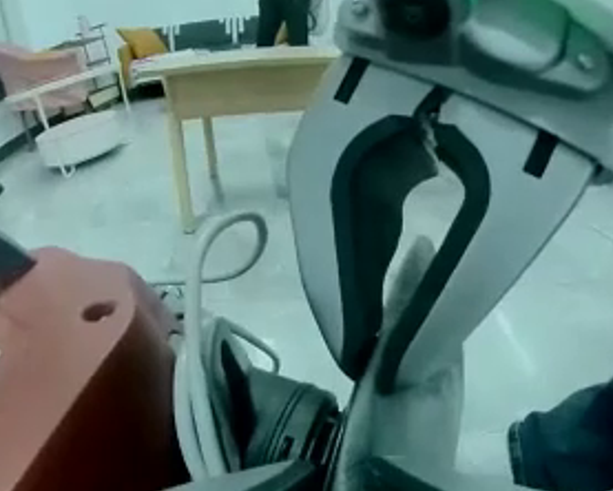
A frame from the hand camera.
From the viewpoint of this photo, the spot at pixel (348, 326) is 12.1 cm away.
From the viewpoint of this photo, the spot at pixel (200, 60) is 74.9 cm away.
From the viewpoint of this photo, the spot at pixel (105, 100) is 303.7 cm away.
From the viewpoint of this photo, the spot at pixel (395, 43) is 10.1 cm away.
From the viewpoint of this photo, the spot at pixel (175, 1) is 306.0 cm away.
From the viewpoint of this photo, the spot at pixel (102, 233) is 106.5 cm away.
